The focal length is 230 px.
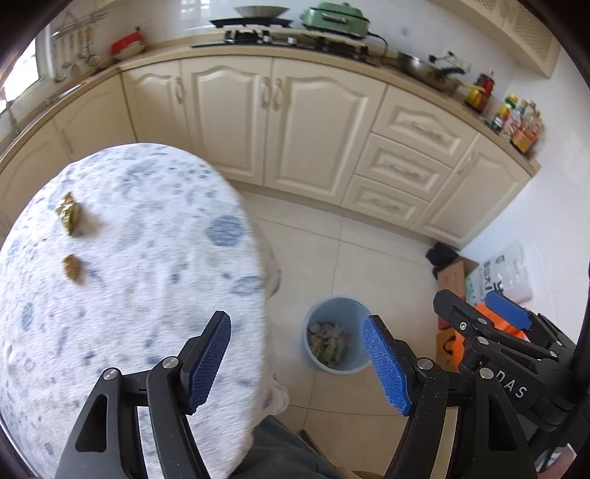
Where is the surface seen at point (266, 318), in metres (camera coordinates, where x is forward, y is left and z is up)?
(0.189, 0.025, -0.053)

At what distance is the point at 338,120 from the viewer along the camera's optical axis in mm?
744

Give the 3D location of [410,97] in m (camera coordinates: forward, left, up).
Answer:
(0.577, -0.396, 0.551)

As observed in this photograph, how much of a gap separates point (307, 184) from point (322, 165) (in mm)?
134

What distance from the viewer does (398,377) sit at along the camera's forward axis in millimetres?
70

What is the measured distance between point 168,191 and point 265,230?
84.2 cm

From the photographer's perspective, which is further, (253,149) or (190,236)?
(253,149)

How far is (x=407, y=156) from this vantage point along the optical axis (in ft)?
2.58

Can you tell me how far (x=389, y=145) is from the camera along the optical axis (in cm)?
77.5

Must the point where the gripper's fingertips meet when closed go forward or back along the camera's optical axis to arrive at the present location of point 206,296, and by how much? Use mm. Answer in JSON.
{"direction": "forward", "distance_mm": 59}

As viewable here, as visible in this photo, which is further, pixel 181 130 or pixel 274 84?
pixel 181 130

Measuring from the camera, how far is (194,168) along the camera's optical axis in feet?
0.89

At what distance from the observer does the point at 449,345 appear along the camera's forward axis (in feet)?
2.19

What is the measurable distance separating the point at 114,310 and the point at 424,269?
129.5cm

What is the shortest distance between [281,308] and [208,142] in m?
0.83

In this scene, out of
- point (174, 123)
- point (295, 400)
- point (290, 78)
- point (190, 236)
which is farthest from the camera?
point (174, 123)

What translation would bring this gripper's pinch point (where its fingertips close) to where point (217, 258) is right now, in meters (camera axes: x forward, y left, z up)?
(0.078, 0.074, 0.033)

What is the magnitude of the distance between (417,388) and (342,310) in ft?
2.38

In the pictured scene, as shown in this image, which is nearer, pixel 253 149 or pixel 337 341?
pixel 337 341

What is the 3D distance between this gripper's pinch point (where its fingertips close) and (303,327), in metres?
0.53

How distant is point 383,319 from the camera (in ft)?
3.08

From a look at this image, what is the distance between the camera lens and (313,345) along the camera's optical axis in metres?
0.80

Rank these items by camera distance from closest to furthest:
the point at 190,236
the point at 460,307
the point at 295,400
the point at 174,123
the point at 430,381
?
the point at 430,381, the point at 460,307, the point at 190,236, the point at 295,400, the point at 174,123

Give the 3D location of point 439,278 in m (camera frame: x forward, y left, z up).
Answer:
(1.049, -0.768, -0.115)

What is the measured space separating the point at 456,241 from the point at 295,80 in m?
1.16

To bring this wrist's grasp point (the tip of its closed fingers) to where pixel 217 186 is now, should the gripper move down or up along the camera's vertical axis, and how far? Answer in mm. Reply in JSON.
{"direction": "up", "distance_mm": 120}

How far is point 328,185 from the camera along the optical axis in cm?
103.4
